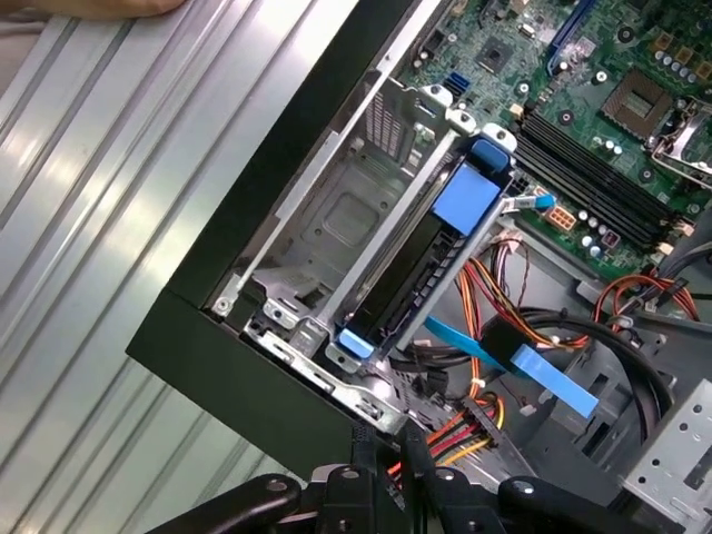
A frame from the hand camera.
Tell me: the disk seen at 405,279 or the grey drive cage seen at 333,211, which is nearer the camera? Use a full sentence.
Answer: Between the disk seen at 405,279 and the grey drive cage seen at 333,211, the one closer to the camera is the disk.
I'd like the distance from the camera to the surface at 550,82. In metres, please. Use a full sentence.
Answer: The estimated depth of the surface at 550,82 from the camera is 0.331 metres.
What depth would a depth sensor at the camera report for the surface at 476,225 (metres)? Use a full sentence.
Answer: The distance from the camera to the surface at 476,225 is 0.206 metres.
